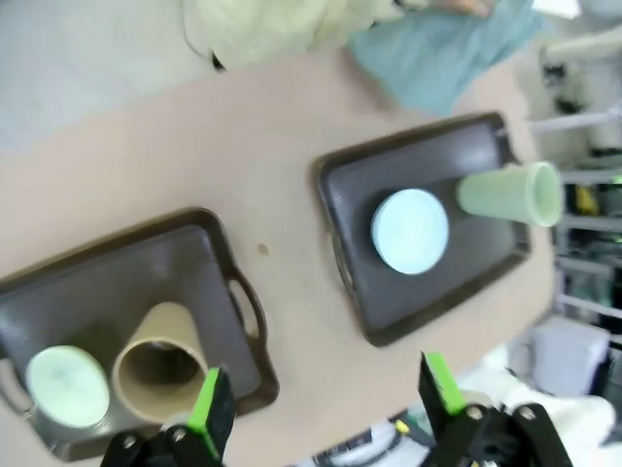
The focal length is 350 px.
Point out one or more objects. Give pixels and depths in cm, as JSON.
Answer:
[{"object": "table", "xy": [146, 166], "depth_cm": 39.5}]

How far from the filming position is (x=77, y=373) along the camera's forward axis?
35.7cm

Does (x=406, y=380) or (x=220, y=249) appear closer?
(x=220, y=249)

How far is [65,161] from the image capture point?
0.351m

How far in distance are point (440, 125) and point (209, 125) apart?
0.348m

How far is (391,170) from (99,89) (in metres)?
1.110

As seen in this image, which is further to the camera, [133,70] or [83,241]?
[133,70]

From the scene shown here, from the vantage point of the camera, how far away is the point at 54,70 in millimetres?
957

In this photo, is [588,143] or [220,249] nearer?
[220,249]

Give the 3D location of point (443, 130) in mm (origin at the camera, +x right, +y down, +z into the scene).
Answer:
(218, -173, 510)

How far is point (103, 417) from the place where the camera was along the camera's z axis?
395 mm

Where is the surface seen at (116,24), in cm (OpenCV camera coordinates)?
(-71.3, -81.2, 101.6)

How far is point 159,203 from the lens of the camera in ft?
1.333

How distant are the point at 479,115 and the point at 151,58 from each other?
111.9cm

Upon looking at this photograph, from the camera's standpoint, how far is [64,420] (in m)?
0.346

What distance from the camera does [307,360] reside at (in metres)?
0.517

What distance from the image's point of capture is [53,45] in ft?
3.070

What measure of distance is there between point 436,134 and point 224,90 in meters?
0.323
